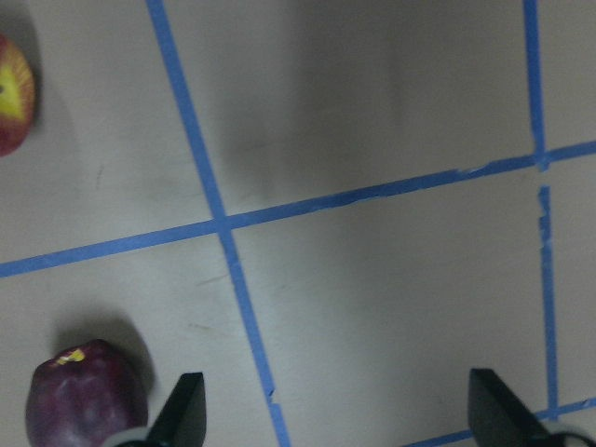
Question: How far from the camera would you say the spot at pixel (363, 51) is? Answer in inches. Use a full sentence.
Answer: The estimated depth of the spot at pixel (363, 51) from the camera is 11.1 in.

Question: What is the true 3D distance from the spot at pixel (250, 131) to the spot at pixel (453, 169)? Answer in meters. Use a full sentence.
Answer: The spot at pixel (250, 131) and the spot at pixel (453, 169) are 0.147 m apart.

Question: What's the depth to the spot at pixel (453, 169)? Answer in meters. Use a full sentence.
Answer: The spot at pixel (453, 169) appears at a camera distance of 0.312 m.

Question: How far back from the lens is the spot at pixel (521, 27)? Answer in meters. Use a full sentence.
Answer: The camera sees the spot at pixel (521, 27) at a depth of 0.289 m.

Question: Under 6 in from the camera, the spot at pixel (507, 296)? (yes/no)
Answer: no

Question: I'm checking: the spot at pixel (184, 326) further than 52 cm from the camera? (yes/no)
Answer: no

